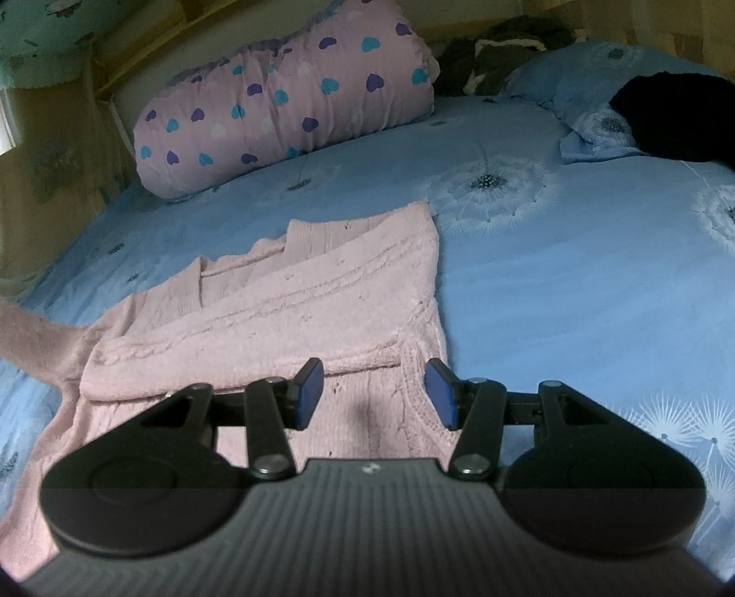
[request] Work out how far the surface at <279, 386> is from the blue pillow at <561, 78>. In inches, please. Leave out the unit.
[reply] 31.3
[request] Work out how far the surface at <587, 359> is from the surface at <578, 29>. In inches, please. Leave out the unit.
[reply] 44.0
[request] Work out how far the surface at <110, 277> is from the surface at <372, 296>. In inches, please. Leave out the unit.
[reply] 26.4
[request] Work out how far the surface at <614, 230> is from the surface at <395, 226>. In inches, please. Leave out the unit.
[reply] 8.1
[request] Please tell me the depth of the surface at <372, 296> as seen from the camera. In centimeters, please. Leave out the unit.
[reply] 26.5
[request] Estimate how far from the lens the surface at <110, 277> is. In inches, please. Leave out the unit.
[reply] 23.6
